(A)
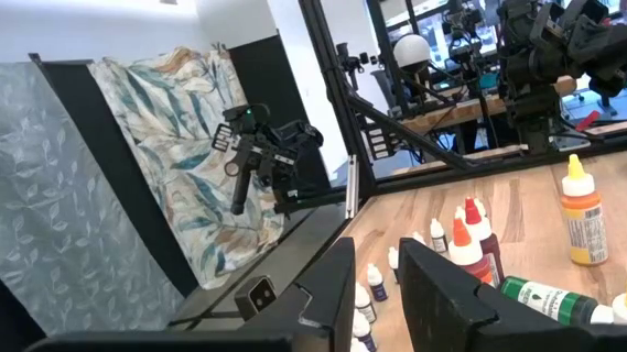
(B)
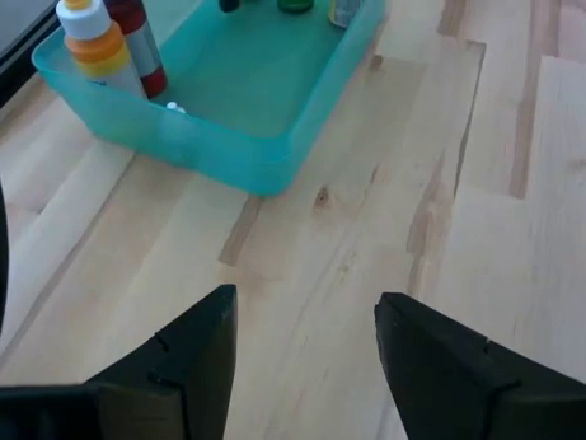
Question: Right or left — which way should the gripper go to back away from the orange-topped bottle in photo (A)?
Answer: Left.

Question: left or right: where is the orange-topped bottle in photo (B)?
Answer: Left.

